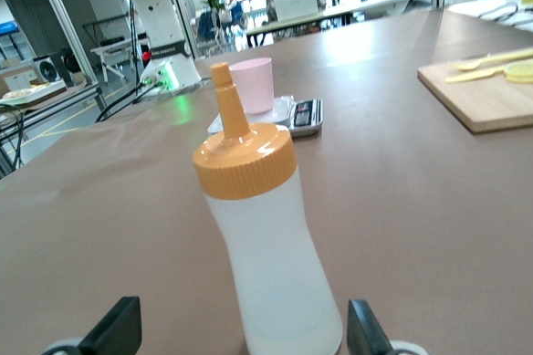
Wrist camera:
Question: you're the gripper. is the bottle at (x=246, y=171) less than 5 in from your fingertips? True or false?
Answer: True

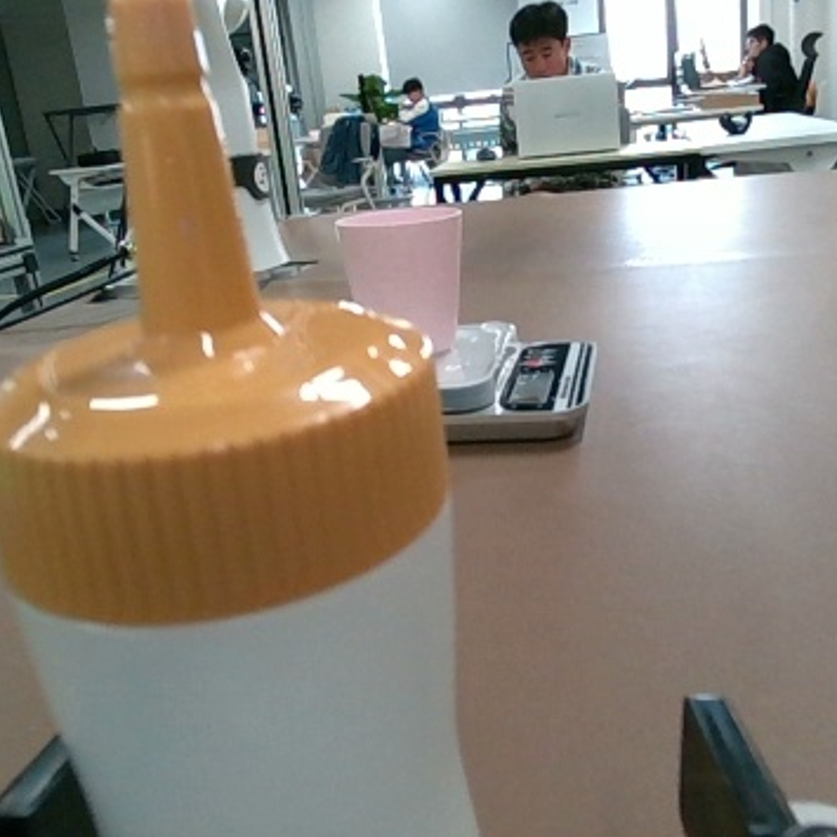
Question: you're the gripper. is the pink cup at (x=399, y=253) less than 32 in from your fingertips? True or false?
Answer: True

